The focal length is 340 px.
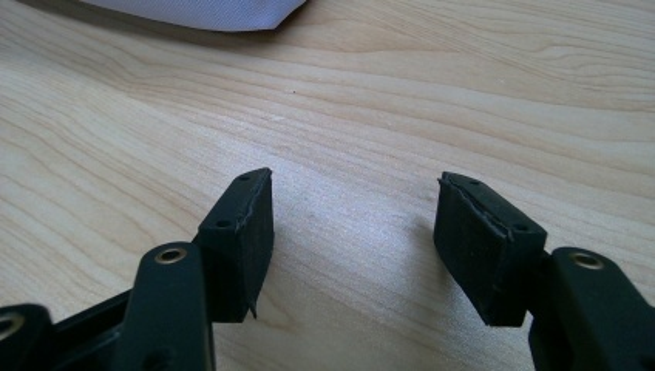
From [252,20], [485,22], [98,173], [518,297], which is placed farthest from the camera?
[485,22]

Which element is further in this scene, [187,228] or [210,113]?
[210,113]

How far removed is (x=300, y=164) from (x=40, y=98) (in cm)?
11.2

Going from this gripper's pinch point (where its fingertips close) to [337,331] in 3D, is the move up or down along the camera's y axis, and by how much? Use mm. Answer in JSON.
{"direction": "down", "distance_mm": 35}

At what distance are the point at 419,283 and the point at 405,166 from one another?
0.042 metres

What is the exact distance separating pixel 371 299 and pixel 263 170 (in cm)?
4.9

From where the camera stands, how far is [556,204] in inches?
4.50

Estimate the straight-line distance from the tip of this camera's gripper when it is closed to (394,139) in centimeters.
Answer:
3.2

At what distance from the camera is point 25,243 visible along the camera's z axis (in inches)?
4.17

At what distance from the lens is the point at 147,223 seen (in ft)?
0.360

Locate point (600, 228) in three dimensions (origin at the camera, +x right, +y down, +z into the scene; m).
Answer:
(0.090, 0.014, 0.110)

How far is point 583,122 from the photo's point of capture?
0.132 metres

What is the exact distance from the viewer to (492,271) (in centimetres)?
6.9

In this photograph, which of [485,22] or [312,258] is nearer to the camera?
[312,258]

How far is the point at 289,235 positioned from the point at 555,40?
154 mm

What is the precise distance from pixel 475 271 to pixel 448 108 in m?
0.079

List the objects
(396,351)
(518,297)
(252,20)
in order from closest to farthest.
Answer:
(518,297) → (396,351) → (252,20)

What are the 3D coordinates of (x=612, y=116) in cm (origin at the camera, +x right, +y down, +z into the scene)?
(11.5, -2.8, 13.4)

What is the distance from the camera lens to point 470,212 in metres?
0.076

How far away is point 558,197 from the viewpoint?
116 millimetres

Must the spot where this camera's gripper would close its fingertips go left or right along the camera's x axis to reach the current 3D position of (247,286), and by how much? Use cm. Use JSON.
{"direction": "left", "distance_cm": 2.5}

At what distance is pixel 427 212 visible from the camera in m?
0.112

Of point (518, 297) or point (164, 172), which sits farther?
point (164, 172)

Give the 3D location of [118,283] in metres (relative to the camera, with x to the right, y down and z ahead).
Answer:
(-0.063, 0.030, 0.100)

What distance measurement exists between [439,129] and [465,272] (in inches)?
2.64

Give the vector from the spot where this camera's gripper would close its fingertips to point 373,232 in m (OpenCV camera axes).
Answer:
(0.006, 0.009, -0.004)

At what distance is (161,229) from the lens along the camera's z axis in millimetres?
109
